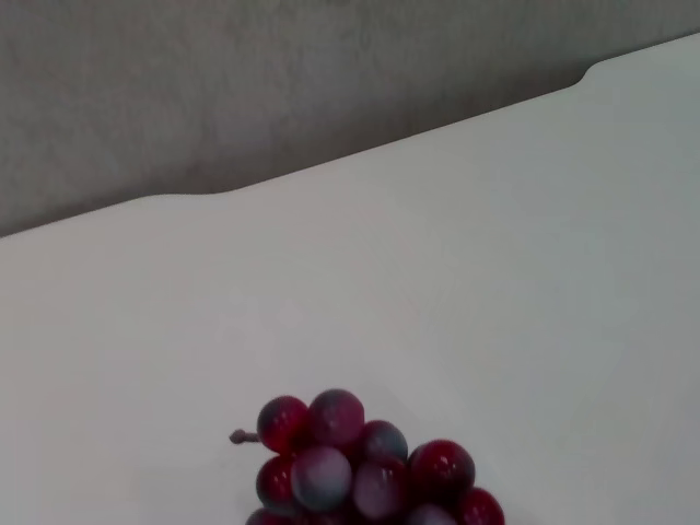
The depth of the surface at (304, 302) is 35.8 centimeters.
The image puts the surface at (396, 283) at a depth of 36.9 centimeters.
The depth of the surface at (663, 70) is 53.7 centimeters.
The difference in camera distance, the surface at (271, 330) minus the surface at (280, 416), is 11.8 centimeters.
Between the surface at (396, 283) and the surface at (619, 350), the distance is 11.8 centimeters.
